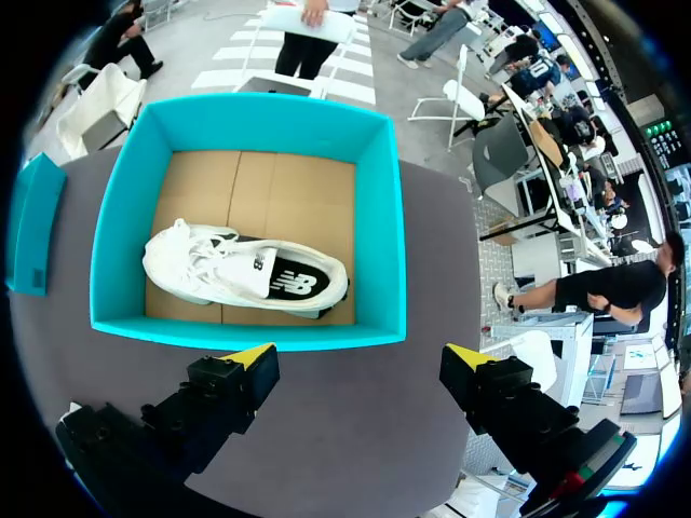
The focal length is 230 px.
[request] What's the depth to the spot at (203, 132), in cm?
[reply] 24.5 cm from the camera.
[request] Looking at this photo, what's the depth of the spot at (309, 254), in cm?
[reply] Close to 25.9 cm.
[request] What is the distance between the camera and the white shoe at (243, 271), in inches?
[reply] Somewhere near 8.6 in.
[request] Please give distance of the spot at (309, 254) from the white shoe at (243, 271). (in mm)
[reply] roughly 79 mm
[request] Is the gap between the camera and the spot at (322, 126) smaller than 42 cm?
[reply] Yes
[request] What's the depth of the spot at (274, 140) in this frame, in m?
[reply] The depth is 0.308 m.
